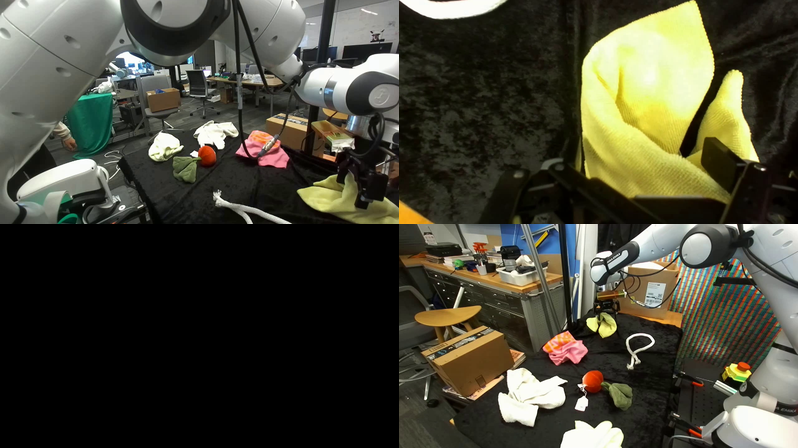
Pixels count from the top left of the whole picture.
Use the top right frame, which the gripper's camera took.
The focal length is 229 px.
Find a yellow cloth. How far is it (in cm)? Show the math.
Position in the image: (648, 93)
Endpoints: (582, 125), (740, 95)
Size in pixels = √((740 − 582)² + (125 − 95)²) = 161 px
Actual size ≈ 13.0 cm
Distance from the camera = focal length × actual size ÷ size in pixels = 229 × 13.0 ÷ 161 = 18.5 cm
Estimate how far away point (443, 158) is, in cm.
24.1
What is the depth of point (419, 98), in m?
0.230
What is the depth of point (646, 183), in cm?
14.8
